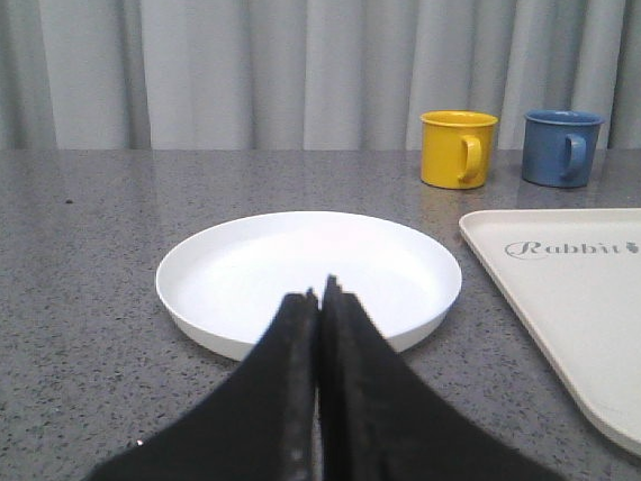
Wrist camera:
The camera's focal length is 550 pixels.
Please tell me whether the spot at pixel 111,284 or the spot at pixel 621,107 is farther from the camera.
The spot at pixel 621,107

Please tell me whether the spot at pixel 55,310 or the spot at pixel 219,214 is farther from the camera.
The spot at pixel 219,214

Please tell me whether the spot at pixel 423,424 or the spot at pixel 189,251 is farther from the camera.
The spot at pixel 189,251

